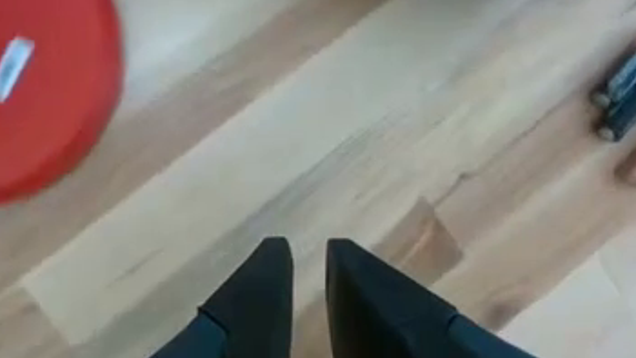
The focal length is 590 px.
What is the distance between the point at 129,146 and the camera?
0.901 ft

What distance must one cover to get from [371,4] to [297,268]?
0.450ft

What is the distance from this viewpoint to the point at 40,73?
0.241 meters

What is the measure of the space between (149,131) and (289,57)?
78mm

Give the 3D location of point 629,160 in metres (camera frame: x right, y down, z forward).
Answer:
(0.166, -0.010, 0.337)

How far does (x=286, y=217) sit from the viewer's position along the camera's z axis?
0.295 m

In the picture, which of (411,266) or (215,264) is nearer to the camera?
(215,264)

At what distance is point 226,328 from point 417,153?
0.813 feet

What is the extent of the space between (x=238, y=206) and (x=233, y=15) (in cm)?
9.3

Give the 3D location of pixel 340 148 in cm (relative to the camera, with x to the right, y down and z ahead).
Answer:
(1.0, -1.6, 29.9)

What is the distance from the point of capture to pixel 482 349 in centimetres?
7.0

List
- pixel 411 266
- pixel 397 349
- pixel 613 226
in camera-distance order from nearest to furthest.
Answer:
pixel 397 349
pixel 411 266
pixel 613 226

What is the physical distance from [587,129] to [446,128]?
0.262 ft

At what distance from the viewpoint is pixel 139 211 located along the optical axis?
27.8cm

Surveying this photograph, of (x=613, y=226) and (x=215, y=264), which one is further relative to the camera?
(x=613, y=226)

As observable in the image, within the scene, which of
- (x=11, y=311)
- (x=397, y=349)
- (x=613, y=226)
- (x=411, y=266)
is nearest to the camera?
(x=397, y=349)

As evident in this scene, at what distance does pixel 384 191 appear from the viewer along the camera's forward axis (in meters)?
0.306

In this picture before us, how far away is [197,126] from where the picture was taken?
0.924 ft

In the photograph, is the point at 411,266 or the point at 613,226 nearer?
the point at 411,266

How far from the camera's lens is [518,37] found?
318 millimetres

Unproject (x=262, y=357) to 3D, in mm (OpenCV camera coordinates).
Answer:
(-6, 20, 65)

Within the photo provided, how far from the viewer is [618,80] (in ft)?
1.050

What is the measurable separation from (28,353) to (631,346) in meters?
0.319
